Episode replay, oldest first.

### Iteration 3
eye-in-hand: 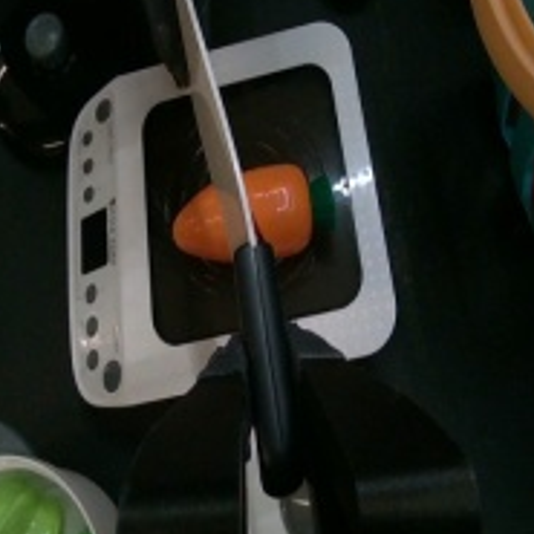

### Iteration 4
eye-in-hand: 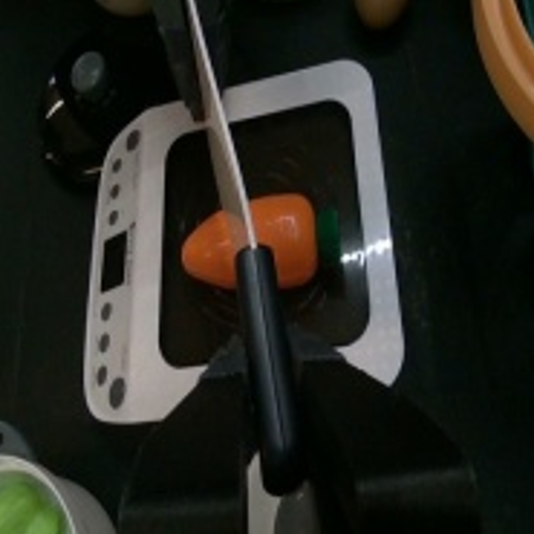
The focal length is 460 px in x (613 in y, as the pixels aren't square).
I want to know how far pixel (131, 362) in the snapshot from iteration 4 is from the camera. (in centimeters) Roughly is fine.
26 cm

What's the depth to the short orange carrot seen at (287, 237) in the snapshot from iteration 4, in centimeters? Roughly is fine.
23 cm

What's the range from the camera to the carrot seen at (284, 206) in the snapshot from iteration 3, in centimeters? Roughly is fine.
23 cm

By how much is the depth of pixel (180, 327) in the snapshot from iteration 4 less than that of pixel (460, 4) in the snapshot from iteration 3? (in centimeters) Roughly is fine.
7 cm

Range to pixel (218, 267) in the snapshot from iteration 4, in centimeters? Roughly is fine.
24 cm

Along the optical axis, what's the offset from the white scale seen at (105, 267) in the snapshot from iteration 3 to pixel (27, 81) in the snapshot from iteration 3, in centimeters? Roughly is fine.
7 cm

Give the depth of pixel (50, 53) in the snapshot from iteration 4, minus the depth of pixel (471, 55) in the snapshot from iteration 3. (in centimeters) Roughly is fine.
10 cm

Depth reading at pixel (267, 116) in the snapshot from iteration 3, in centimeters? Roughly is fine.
28 cm

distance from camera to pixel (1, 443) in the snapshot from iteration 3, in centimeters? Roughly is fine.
23 cm

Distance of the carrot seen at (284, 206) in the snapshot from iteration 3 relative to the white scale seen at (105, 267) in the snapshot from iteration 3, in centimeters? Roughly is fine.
12 cm

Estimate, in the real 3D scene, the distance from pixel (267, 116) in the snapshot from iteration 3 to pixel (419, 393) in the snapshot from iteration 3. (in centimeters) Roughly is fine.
15 cm

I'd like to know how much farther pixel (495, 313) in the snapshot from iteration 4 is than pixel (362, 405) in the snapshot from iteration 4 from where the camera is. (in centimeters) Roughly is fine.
16 cm

